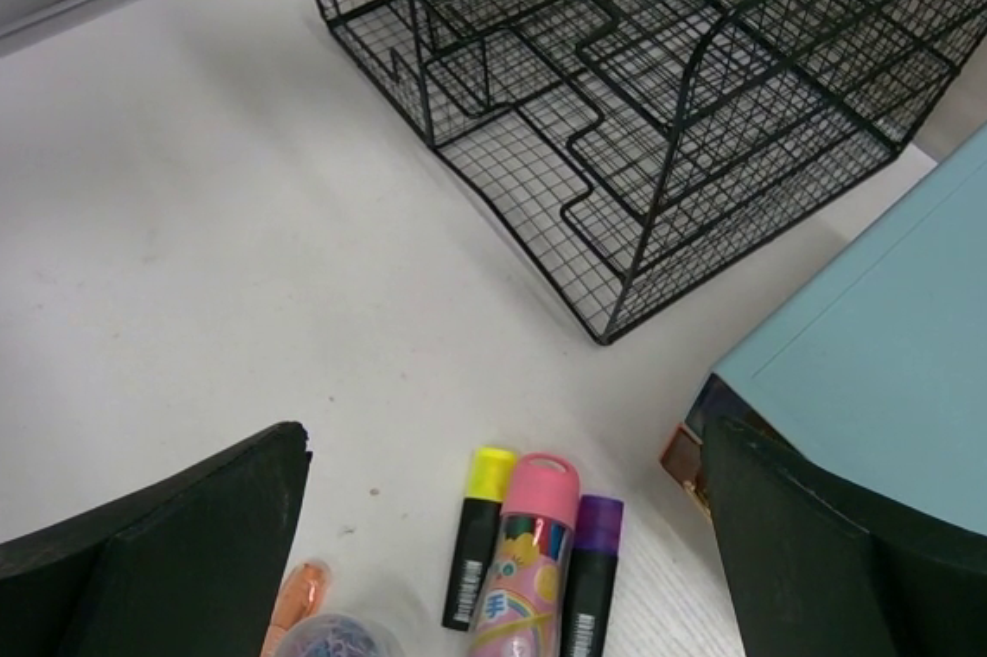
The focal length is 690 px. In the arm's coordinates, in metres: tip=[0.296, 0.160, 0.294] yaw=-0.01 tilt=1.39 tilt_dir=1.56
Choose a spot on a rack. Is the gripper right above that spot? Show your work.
Rack: pixel (624, 140)
Going straight down, the gripper lands at: (512, 605)
Offset right in the picture ≈ 0.086 m
Offset up in the picture ≈ 0.351 m
Picture right, in the arm's axes = (cos(yaw), sin(yaw)) = (cos(-0.01), sin(-0.01)) = (1.000, -0.010)
Picture up, in the arm's axes = (-sin(yaw), cos(yaw)) = (0.010, 1.000)
Move = offset right * picture right + offset up * picture up = 0.086 * (1.000, -0.010) + 0.351 * (0.010, 1.000) = (0.090, 0.350) m
Goal = tip + move = (0.296, 0.160) + (0.090, 0.350) = (0.386, 0.510) m
Length of the move = sqrt(0.090^2 + 0.350^2) = 0.361 m
Lined up (within 0.02 m)? 0.361 >= 0.02, so no
